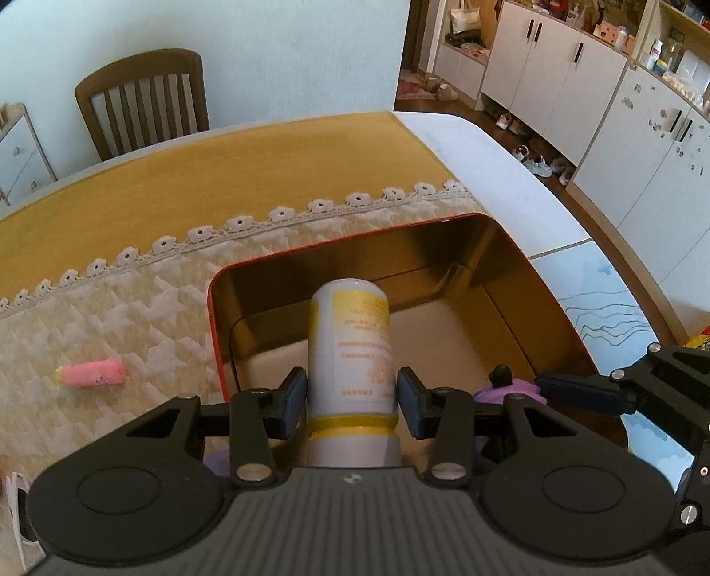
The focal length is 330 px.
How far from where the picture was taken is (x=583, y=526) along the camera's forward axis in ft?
0.118

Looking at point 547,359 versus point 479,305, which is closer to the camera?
point 547,359

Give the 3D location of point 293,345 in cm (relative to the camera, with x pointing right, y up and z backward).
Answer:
(-3.8, -3.2, -21.1)

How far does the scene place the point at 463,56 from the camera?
6.621 ft

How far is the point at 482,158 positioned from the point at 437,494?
0.407 metres

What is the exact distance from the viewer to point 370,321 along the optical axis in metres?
0.158

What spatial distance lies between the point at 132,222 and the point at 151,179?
67 mm

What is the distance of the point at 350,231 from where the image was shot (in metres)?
0.271

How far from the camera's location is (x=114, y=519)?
37 mm

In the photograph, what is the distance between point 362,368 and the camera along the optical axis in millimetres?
140

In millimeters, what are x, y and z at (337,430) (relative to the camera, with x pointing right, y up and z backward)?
(-6, -55, -128)

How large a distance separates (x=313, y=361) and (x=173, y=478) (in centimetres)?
9.9

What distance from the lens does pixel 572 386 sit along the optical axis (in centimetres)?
13.4

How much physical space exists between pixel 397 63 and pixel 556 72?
122.5 centimetres

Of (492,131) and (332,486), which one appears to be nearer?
(332,486)

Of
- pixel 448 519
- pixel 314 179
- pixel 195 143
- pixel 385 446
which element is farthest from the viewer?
pixel 195 143

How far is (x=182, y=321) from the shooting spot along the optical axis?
8.41 inches

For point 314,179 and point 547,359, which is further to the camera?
point 314,179

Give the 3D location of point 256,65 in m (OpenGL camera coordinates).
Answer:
(-0.299, 0.718, -0.822)

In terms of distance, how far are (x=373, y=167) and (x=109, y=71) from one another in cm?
89.9

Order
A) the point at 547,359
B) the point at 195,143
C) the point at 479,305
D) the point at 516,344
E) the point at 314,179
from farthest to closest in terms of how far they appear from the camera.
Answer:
the point at 195,143, the point at 314,179, the point at 479,305, the point at 516,344, the point at 547,359

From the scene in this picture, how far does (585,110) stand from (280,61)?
64.84 inches

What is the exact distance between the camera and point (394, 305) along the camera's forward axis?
23.8cm
